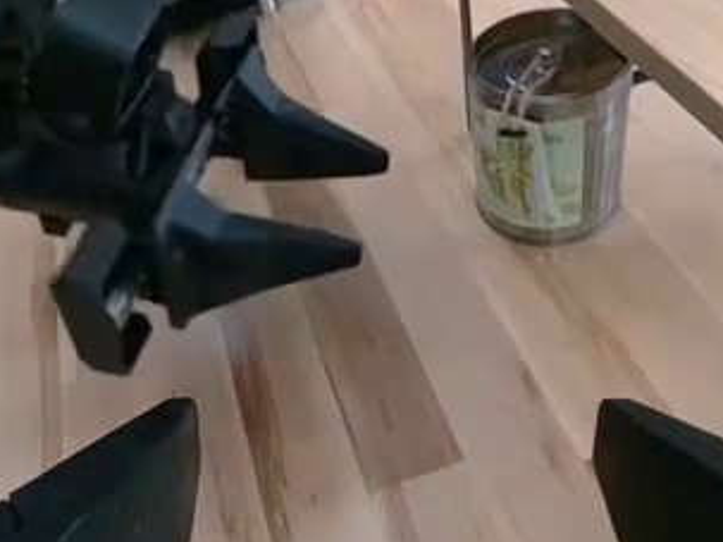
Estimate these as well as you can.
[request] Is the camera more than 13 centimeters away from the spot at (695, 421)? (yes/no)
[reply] yes
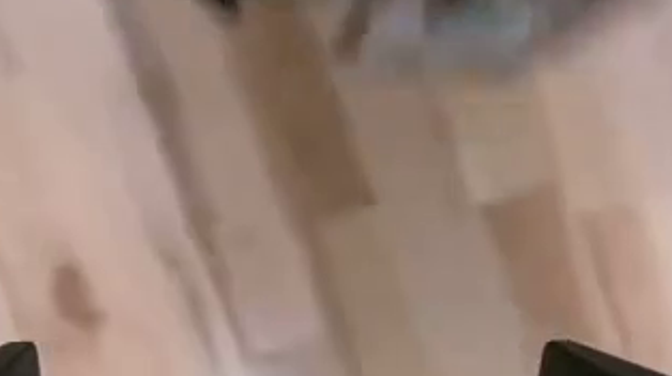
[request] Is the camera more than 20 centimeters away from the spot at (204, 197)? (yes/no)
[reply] yes
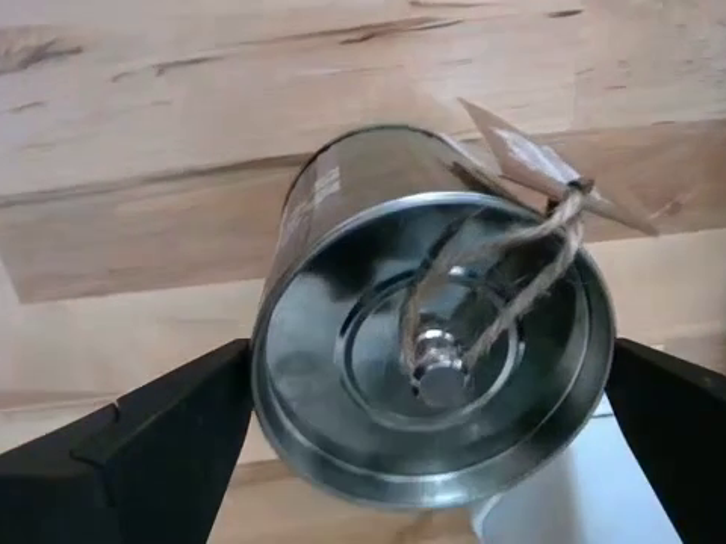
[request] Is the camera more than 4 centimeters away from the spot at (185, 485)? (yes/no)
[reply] yes
